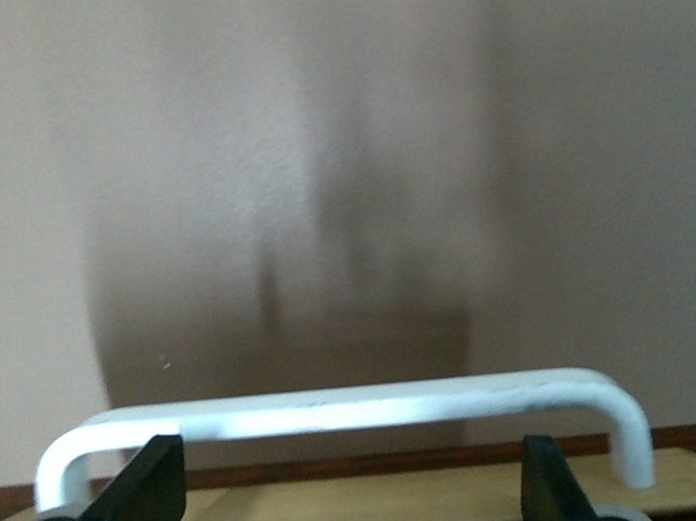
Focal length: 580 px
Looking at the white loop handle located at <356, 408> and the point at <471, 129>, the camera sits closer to the white loop handle located at <356, 408>.
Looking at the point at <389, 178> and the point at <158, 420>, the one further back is the point at <389, 178>.
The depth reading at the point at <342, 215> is 27.6 cm.
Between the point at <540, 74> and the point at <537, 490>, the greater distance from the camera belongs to the point at <540, 74>.
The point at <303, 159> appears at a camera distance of 27.2 cm.
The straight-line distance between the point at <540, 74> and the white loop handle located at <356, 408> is 17.5 cm.
